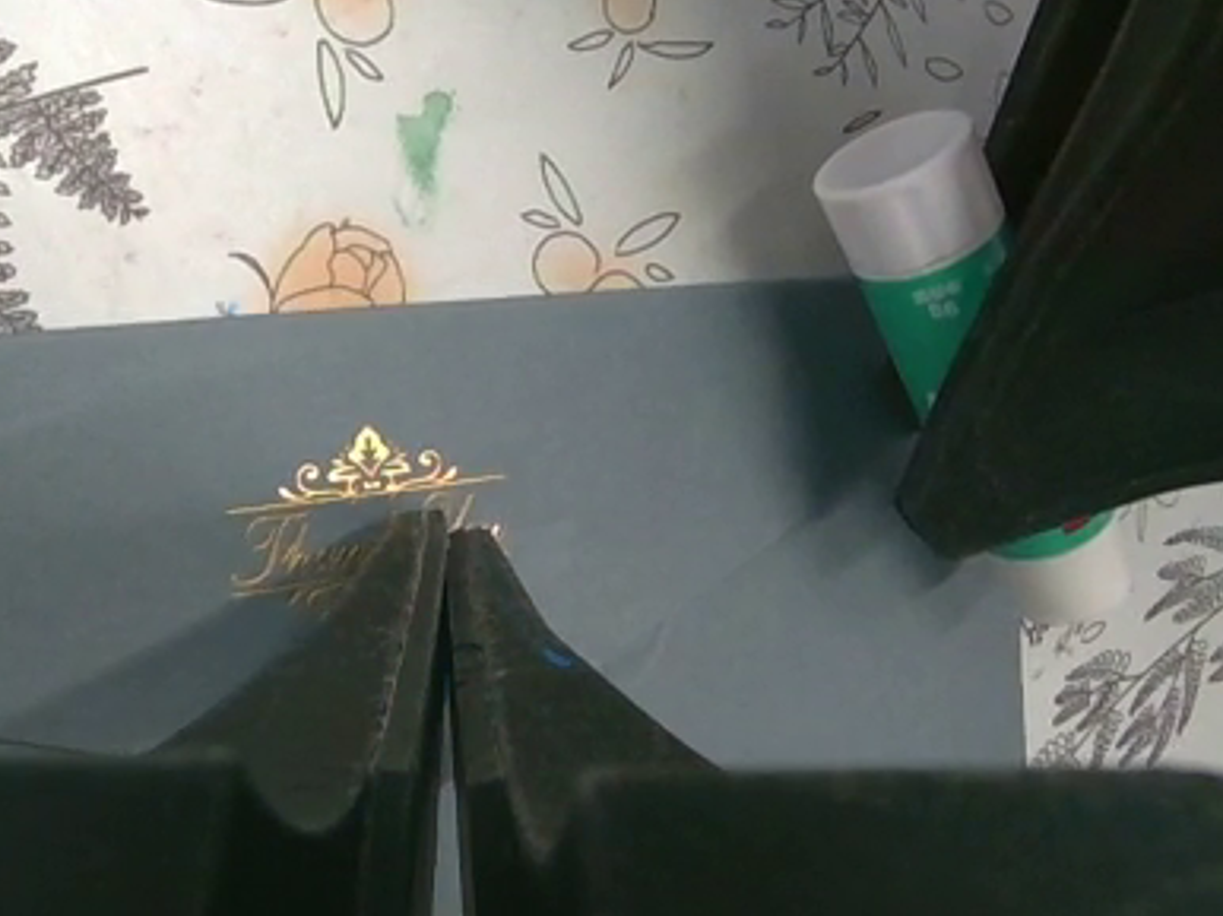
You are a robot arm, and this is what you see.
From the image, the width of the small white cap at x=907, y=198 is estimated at 19mm.
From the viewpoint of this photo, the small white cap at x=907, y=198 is 147mm away.
